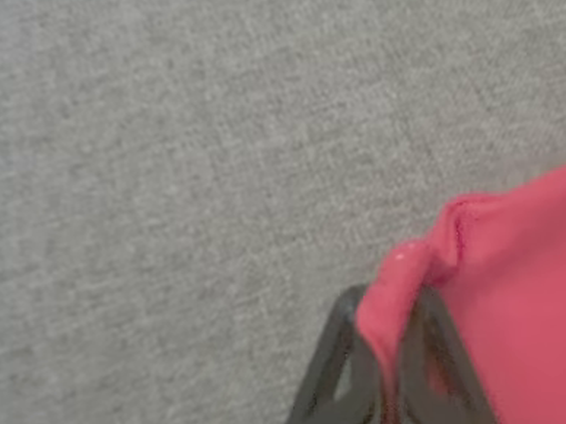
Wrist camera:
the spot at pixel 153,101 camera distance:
13cm.
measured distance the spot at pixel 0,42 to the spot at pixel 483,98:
9cm.
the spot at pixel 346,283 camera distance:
11cm.
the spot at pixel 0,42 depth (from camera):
14cm.
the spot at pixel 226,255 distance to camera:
11cm.
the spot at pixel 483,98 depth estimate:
12cm.
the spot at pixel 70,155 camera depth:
13cm.
